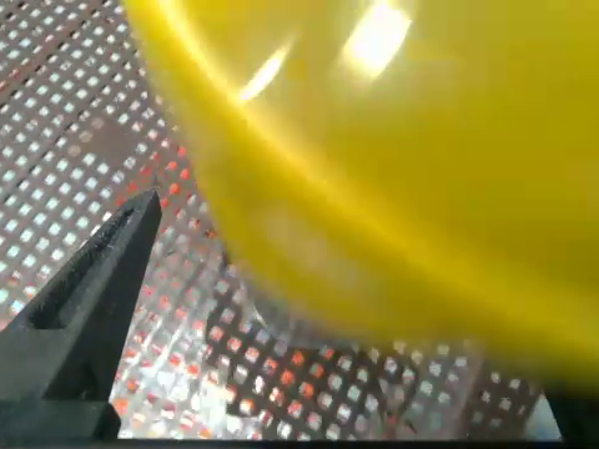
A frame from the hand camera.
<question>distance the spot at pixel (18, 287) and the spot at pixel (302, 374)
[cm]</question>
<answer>14.8 centimeters</answer>
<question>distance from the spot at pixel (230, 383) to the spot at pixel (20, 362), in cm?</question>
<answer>13.8 centimeters</answer>
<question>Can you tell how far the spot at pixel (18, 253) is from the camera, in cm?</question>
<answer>20.4 centimeters</answer>
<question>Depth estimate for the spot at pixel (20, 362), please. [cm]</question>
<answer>7.0 centimeters</answer>
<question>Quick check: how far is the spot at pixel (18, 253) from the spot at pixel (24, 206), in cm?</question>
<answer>2.5 centimeters</answer>
